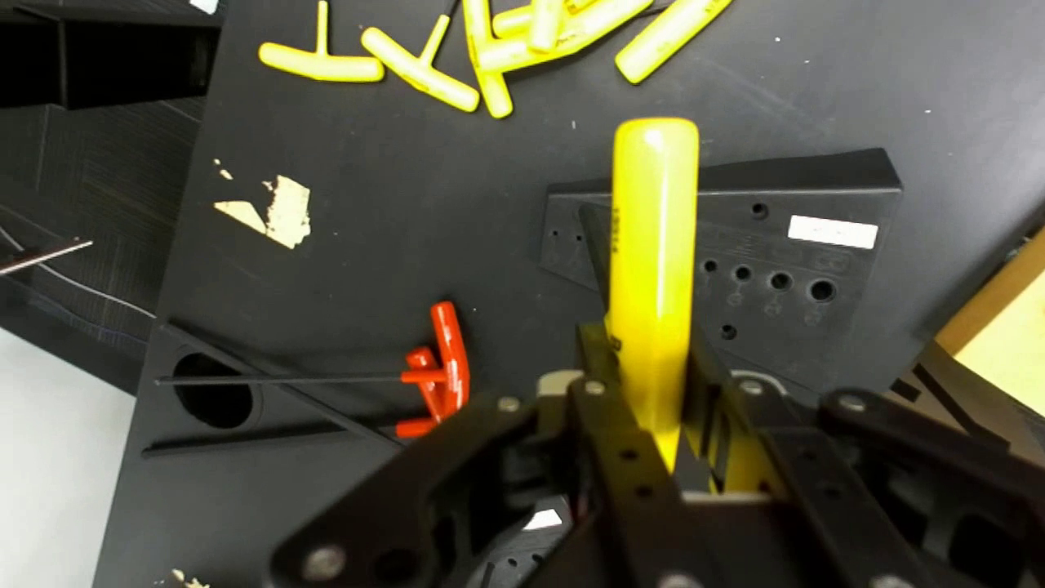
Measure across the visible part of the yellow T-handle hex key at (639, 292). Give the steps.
Actual span ≈ 2.0 cm
Edges: (609, 291), (691, 294)
Span in the image = √((691 − 609)² + (294 − 291)²) = 82 px
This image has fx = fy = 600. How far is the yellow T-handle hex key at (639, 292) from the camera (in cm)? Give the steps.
Depth = focal length × actual span ÷ span in the image = 600 × 2.0 ÷ 82 = 14.6 cm
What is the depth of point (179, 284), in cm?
47.4
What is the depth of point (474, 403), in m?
0.121
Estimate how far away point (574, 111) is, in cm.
37.5
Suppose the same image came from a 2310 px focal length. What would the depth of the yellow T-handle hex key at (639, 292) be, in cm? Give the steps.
Depth = focal length × actual span ÷ span in the image = 2310 × 2.0 ÷ 82 = 56.3 cm
